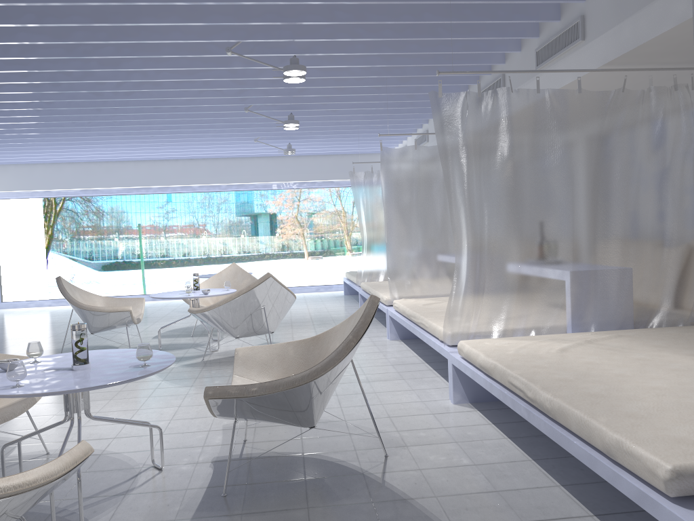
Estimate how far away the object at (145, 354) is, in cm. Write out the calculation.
Endpoints: (144, 343), (144, 366)
Physical size ≈ 9.5 cm
Size in pixels = 366 - 343 = 23 px
Focal length ≈ 600 px
Distance = focal length · physical size / size in pixels = 600 · 9.5 / 23 = 247.8 cm
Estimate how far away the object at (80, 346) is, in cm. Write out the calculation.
Endpoints: (78, 323), (80, 369)
Physical size ≈ 19.2 cm
Size in pixels = √((80 - 78)² + (369 - 323)²) = 46 px
Distance = focal length · physical size / size in pixels = 600 · 19.2 / 46 = 250.4 cm
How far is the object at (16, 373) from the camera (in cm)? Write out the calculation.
Endpoints: (17, 359), (17, 387)
Physical size ≈ 10.1 cm
Size in pixels = 387 - 359 = 28 px
Distance = focal length · physical size / size in pixels = 600 · 10.1 / 28 = 216.4 cm
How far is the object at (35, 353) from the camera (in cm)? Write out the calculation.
Endpoints: (36, 341), (36, 363)
Physical size ≈ 9.6 cm
Size in pixels = 363 - 341 = 22 px
Distance = focal length · physical size / size in pixels = 600 · 9.6 / 22 = 261.8 cm
